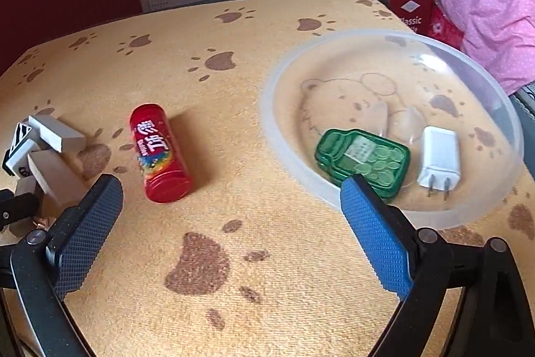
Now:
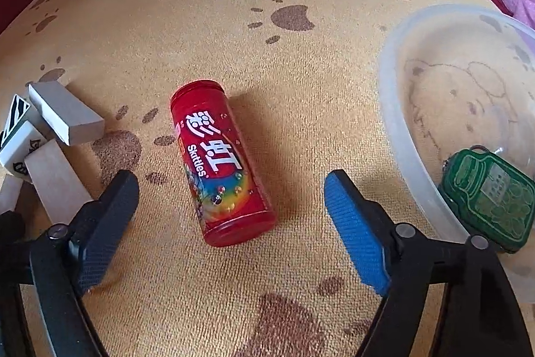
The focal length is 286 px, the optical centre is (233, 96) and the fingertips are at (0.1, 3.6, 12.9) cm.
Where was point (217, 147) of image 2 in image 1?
[154, 138]
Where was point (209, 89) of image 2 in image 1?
[153, 108]
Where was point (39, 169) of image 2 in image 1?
[39, 168]
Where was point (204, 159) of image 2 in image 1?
[146, 146]
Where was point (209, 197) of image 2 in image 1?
[148, 165]
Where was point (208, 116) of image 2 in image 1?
[150, 123]
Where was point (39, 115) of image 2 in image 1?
[37, 135]
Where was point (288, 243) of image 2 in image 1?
[203, 199]
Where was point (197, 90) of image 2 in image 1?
[144, 109]
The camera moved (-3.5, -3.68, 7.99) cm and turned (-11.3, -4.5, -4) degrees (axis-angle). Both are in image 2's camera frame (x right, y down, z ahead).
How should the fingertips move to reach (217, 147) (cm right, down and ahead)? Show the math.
In image 1: (154, 138)
Lens distortion: small
With the camera's turn undone = (154, 138) rotated by (11.3, 4.5, 4) degrees = (178, 76)
Parallax in y = 76 - 147 = -71 px
Pixels from centre = 76 - 96 = -20 px
Depth = (focal length * move down - pixels from centre * move ahead) / parallax = (286 * (-3.68) - (-20) * 7.99) / (-71) = (-1052.48 - (-159.8)) / (-71) = -892.68 / (-71) = 12.6 cm
Right of the camera = (x - centre x) * depth / focal length = (217 - 233) * 12.6 / 286 = -0.7 cm
Down from the camera = (y - centre y) * depth / focal length = (147 - 96) * 12.6 / 286 = 2.2 cm
Offset = (right, down, depth) - fingertips = (-0.7, 2.2, 12.6) - (0.1, 3.6, 12.9) = (-0.8, -1.4, -0.3) cm
Is that point where the fingertips would close? maybe
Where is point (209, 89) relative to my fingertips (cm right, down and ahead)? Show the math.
In image 1: (153, 108)
Lens distortion: small
With the camera's turn undone = (153, 108) rotated by (11.3, 4.5, 4) degrees = (177, 47)
Parallax in y = 47 - 89 = -42 px
Pixels from centre = 47 - 96 = -49 px
Depth = (focal length * move down - pixels from centre * move ahead) / parallax = (286 * (-3.68) - (-49) * 7.99) / (-42) = (-1052.48 - (-391.51)) / (-42) = -660.97 / (-42) = 15.7 cm
Right of the camera = (x - centre x) * depth / focal length = (209 - 233) * 15.7 / 286 = -1.3 cm
Down from the camera = (y - centre y) * depth / focal length = (89 - 96) * 15.7 / 286 = -0.4 cm
Offset = (right, down, depth) - fingertips = (-1.3, -0.4, 15.7) - (0.1, 3.6, 12.9) = (-1.4, -4.0, 2.8) cm
Is that point where the fingertips would close? no
